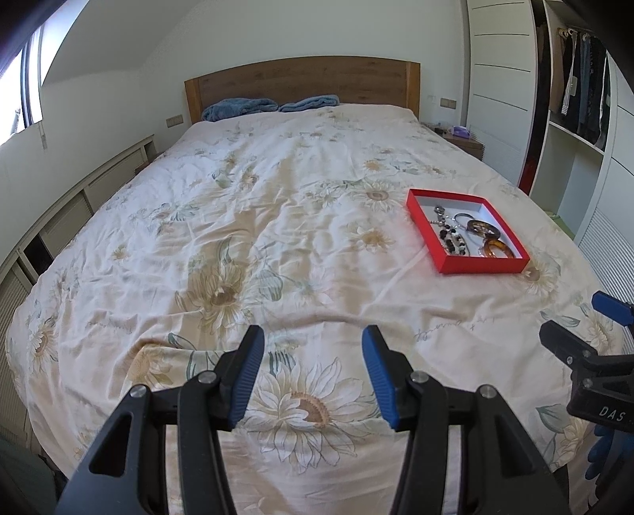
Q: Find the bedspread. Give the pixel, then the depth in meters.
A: column 277, row 222, 0.466 meters
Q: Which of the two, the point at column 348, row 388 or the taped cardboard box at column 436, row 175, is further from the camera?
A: Taped cardboard box not found
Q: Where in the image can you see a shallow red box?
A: column 482, row 264
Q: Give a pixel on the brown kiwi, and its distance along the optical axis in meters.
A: Not visible
